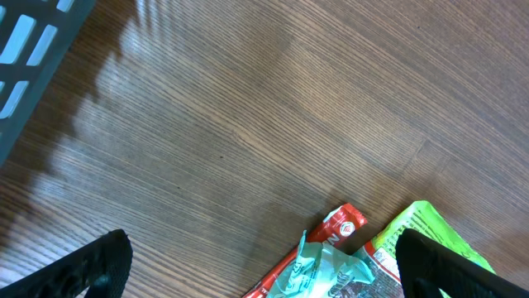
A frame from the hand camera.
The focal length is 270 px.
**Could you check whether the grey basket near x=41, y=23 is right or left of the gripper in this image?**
left

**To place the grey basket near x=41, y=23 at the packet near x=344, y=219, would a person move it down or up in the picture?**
down

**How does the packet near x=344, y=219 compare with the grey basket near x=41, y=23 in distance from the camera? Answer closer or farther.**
farther

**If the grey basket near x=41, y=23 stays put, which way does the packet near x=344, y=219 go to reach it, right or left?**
left

